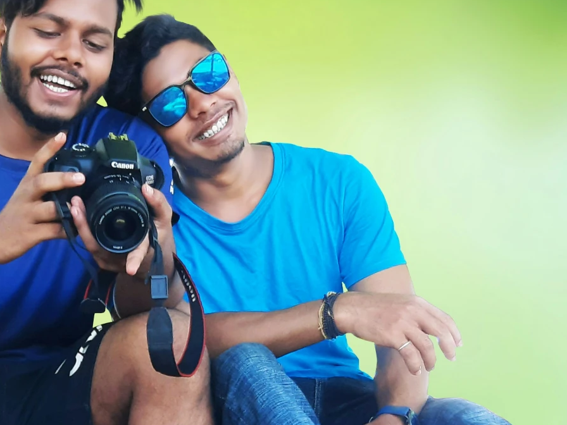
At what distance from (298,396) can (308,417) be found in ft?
0.18

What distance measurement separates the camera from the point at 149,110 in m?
2.77

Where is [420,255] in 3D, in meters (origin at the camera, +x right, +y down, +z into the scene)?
(0.48, 0.15, 4.80)

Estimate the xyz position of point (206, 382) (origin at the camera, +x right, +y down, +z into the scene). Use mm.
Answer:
(-127, 283, 2248)

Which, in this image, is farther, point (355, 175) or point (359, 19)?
point (359, 19)

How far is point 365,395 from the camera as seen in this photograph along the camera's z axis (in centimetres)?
268

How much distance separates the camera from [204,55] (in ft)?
9.18

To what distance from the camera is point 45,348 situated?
2.57 meters

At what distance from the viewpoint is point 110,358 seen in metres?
2.25

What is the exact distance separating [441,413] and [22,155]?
0.93m

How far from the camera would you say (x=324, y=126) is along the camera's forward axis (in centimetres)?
481

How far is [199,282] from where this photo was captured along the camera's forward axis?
270 cm

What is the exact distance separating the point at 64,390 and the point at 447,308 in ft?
8.38

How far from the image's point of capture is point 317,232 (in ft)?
9.16

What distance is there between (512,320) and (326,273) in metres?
2.25

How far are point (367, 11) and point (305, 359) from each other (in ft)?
8.05

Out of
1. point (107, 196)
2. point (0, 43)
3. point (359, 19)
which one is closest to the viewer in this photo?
point (107, 196)

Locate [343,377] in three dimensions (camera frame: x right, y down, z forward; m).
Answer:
(0.12, 0.33, 2.71)

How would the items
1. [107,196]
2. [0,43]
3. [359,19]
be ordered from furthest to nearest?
[359,19] → [0,43] → [107,196]

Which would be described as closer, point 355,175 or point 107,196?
point 107,196

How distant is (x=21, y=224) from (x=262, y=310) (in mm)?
629

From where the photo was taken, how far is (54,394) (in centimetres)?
246
